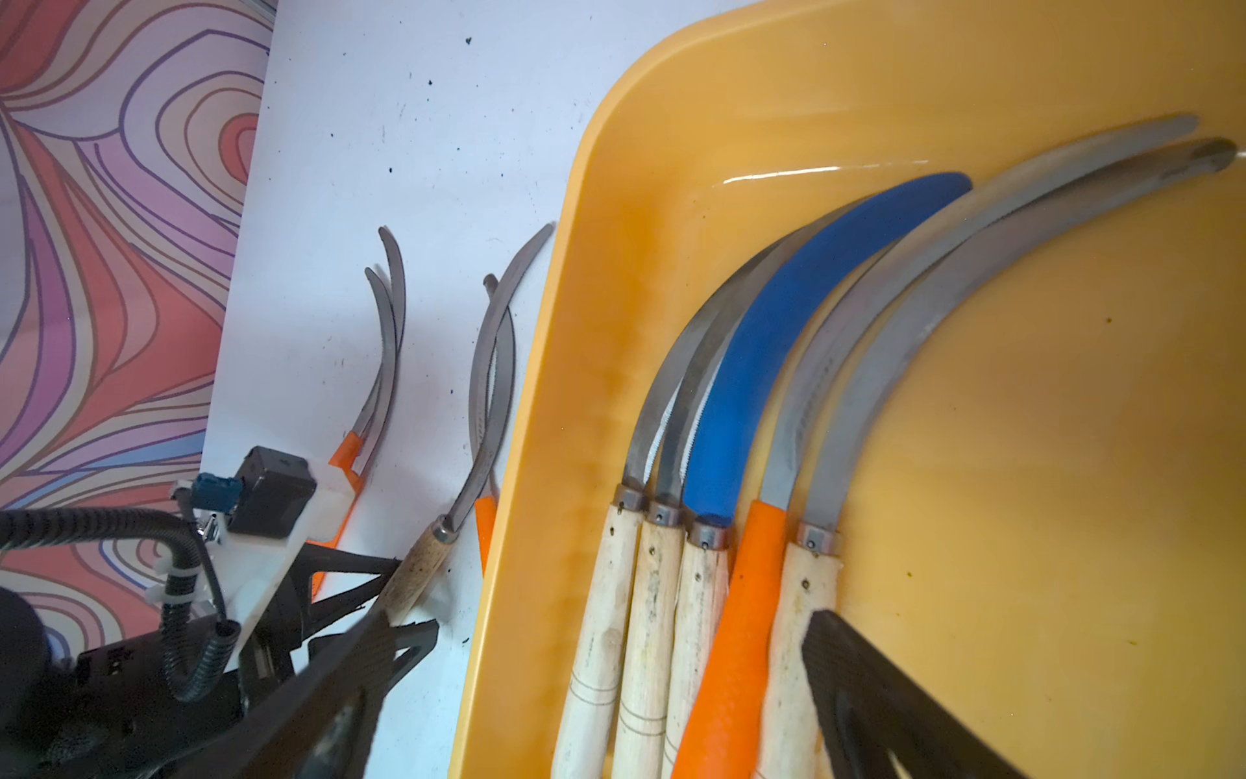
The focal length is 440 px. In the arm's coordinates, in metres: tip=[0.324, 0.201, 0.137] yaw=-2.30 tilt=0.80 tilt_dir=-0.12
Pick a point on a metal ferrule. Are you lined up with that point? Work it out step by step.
Metal ferrule: at (707, 537)
Spot straight below the gripper: (735, 556)
Error right in the picture ~ -0.011 m
Error up in the picture ~ 0.008 m
Picture right, in the arm's axes = (cos(yaw), sin(yaw)) = (cos(-2.30), sin(-2.30)) = (-0.666, -0.746)
Picture up, in the arm's axes = (-sin(yaw), cos(yaw)) = (0.746, -0.666)
Move = error right * picture right + error up * picture up = -0.011 * (-0.666, -0.746) + 0.008 * (0.746, -0.666) = (0.013, 0.003) m
New position = tip + move = (0.324, 0.201) + (0.013, 0.003) = (0.337, 0.204) m
Distance to move = sqrt(0.013**2 + 0.003**2) = 0.013 m
Lined up (within 0.02 m)? 0.013 < 0.02, so yes
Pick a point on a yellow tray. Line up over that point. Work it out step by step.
Yellow tray: at (1045, 580)
Spot straight below the gripper: (735, 556)
Error right in the picture ~ 0.100 m
Error up in the picture ~ 0.001 m
Picture right, in the arm's axes = (cos(yaw), sin(yaw)) = (cos(-2.30), sin(-2.30)) = (-0.666, -0.746)
Picture up, in the arm's axes = (-sin(yaw), cos(yaw)) = (0.746, -0.666)
Move = error right * picture right + error up * picture up = 0.100 * (-0.666, -0.746) + 0.001 * (0.746, -0.666) = (-0.066, -0.075) m
New position = tip + move = (0.324, 0.201) + (-0.066, -0.075) = (0.258, 0.126) m
Distance to move = sqrt((-0.066)**2 + (-0.075)**2) = 0.100 m
Lined up to begin with (within 0.02 m)? 0.100 >= 0.02, so no
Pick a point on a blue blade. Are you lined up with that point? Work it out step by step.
Blue blade: at (897, 209)
Spot straight below the gripper: (735, 556)
Error right in the picture ~ 0.070 m
Error up in the picture ~ 0.131 m
Picture right, in the arm's axes = (cos(yaw), sin(yaw)) = (cos(-2.30), sin(-2.30)) = (-0.666, -0.746)
Picture up, in the arm's axes = (-sin(yaw), cos(yaw)) = (0.746, -0.666)
Move = error right * picture right + error up * picture up = 0.070 * (-0.666, -0.746) + 0.131 * (0.746, -0.666) = (0.051, -0.139) m
New position = tip + move = (0.324, 0.201) + (0.051, -0.139) = (0.375, 0.062) m
Distance to move = sqrt(0.051**2 + (-0.139)**2) = 0.148 m
Lined up (within 0.02 m)? 0.148 >= 0.02, so no
